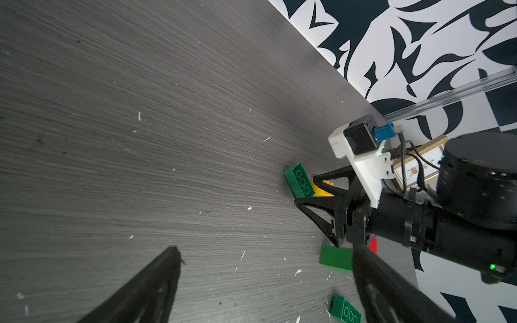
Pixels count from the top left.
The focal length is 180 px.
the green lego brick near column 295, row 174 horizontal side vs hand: Right
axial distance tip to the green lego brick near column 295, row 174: 8.1in
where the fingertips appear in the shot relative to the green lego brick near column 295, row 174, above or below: Below
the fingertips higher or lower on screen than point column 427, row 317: Higher
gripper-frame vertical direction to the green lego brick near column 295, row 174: Down
